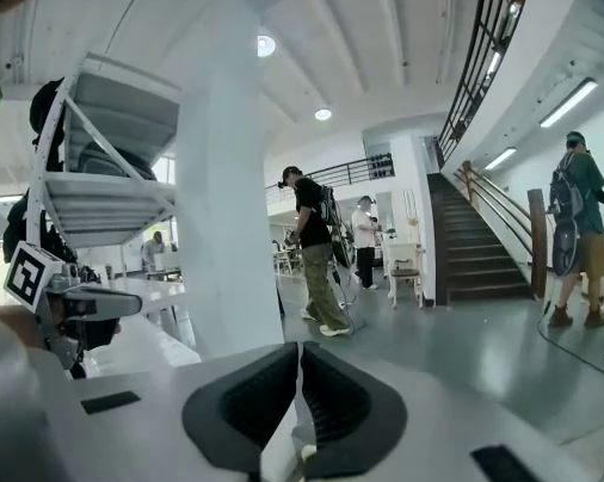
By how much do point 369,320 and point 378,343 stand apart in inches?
17.86

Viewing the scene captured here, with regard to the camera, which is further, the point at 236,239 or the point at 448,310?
the point at 448,310

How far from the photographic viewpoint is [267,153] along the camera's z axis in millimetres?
6938

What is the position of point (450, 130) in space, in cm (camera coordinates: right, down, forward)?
(408.4, -312.0, 369.6)

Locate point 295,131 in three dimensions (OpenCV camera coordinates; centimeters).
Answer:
(-25.6, -421.3, 636.4)

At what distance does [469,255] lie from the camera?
7.012 ft

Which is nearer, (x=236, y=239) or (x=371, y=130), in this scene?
(x=236, y=239)

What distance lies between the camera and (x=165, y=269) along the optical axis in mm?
2185

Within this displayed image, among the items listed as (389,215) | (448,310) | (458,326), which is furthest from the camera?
(389,215)

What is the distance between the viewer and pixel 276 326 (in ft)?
2.096

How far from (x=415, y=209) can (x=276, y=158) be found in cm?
601.7

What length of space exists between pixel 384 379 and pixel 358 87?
24.258 ft

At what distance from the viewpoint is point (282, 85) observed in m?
4.048

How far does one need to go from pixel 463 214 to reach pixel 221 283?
431.8cm

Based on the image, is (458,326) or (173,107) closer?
(173,107)

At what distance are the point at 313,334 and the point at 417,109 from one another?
287.89 inches

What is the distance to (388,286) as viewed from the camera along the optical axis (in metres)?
2.897

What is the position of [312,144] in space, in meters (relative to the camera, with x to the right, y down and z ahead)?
(0.369, -3.567, 6.242)

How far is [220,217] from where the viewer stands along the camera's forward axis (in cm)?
47.4

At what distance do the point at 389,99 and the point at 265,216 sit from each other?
723.8 centimetres

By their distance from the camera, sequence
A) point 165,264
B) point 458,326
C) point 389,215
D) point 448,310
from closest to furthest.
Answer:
1. point 458,326
2. point 448,310
3. point 165,264
4. point 389,215

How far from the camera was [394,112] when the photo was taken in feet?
16.533

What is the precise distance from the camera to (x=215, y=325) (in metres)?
0.469
